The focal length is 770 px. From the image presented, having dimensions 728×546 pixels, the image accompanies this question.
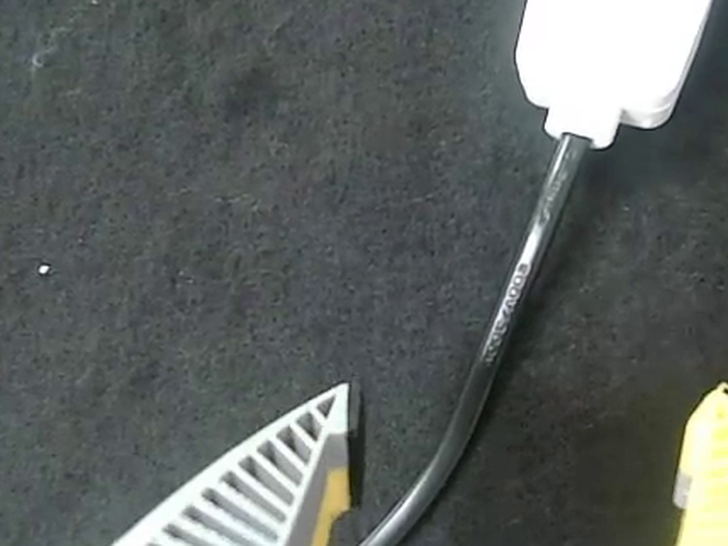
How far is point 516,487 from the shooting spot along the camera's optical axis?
14.0 cm

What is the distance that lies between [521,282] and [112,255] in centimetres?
9.1

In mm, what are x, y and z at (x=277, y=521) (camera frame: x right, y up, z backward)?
(-11, -31, -96)

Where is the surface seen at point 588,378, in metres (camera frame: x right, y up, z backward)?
(0.041, -0.019, -0.139)

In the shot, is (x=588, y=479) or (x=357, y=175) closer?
(x=588, y=479)

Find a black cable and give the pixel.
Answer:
(506, 326)

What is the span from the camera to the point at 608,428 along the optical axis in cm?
13.7

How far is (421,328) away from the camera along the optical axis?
0.15 m

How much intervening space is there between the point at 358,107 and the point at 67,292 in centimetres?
7.7

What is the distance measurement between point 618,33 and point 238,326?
92 millimetres

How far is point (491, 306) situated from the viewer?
0.15 m

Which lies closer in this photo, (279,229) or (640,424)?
(640,424)

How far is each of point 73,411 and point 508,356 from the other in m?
0.10

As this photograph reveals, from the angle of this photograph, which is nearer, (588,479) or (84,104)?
(588,479)

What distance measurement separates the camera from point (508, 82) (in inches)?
6.01

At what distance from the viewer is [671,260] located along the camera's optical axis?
0.453ft

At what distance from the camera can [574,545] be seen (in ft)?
0.45

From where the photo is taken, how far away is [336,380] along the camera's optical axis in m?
0.15
